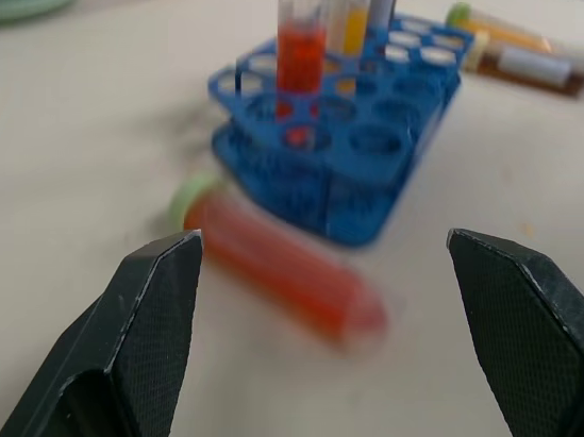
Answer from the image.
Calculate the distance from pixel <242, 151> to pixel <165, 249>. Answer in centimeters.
Around 17.4 centimeters.
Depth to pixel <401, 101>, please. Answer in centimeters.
24.4 centimeters.
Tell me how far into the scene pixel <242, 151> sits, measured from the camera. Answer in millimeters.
I'd estimate 251 millimeters.
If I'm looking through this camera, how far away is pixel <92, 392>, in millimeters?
It's roughly 58 millimeters from the lens.
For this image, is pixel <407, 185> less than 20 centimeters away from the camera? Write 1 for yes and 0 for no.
0
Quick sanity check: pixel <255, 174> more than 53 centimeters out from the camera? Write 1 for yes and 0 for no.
0
